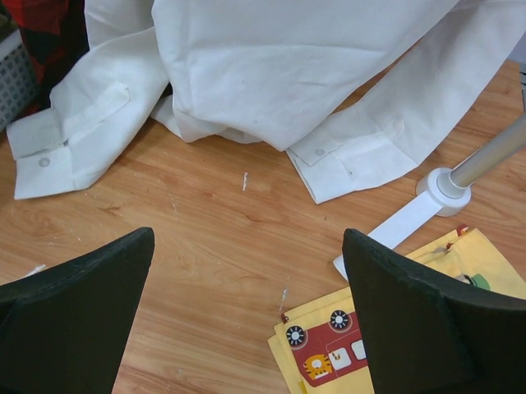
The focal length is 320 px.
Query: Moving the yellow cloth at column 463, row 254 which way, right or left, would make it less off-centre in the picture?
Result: left
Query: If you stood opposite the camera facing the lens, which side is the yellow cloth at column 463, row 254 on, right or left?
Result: left
